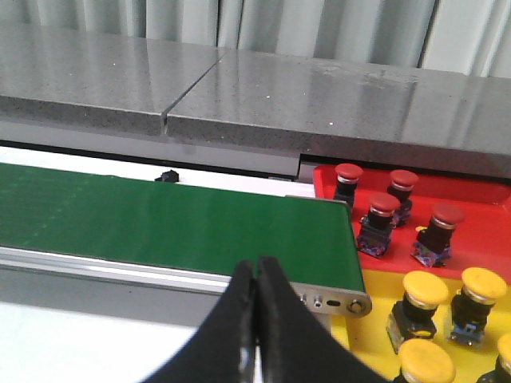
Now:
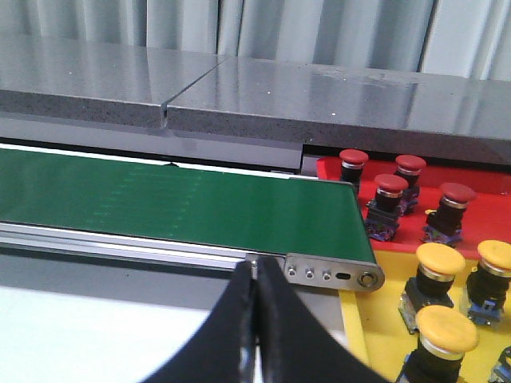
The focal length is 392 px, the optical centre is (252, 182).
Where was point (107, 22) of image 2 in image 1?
[106, 12]
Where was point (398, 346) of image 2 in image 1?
[384, 366]
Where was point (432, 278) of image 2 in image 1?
[417, 306]
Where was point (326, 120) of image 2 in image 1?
[323, 131]
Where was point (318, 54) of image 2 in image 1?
[319, 47]
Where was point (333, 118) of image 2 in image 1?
[330, 128]
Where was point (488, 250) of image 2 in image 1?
[471, 279]
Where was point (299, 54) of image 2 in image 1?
[299, 47]
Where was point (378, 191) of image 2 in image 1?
[371, 209]
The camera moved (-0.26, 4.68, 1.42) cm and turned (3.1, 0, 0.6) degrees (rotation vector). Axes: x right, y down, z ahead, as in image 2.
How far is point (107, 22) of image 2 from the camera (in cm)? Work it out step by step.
Same point in image 1: (106, 12)
Lens distortion: small
Without the rotation = (106, 12) rotated by (-3.1, 0, -0.6) degrees = (108, 38)
Parallax in y = 38 − 22 = 16 px
Pixels from centre = 38 − 182 = -144 px
Depth = (focal length × move down − pixels from centre × move ahead) / parallax = (392 × 4.68 − (-144) × 1.42) / 16 = (1834.56 − (-204.48)) / 16 = 2039.04 / 16 = 127.4 cm
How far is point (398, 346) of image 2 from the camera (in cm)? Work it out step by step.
Same point in image 1: (384, 366)
Lens distortion: small
Without the rotation = (384, 366) rotated by (-3.1, 0, -0.6) degrees = (390, 391)
Parallax in y = 391 − 346 = 45 px
Pixels from centre = 391 − 182 = 209 px
Depth = (focal length × move down − pixels from centre × move ahead) / parallax = (392 × 4.68 − 209 × 1.42) / 45 = (1834.56 − 296.78) / 45 = 1537.78 / 45 = 34.2 cm
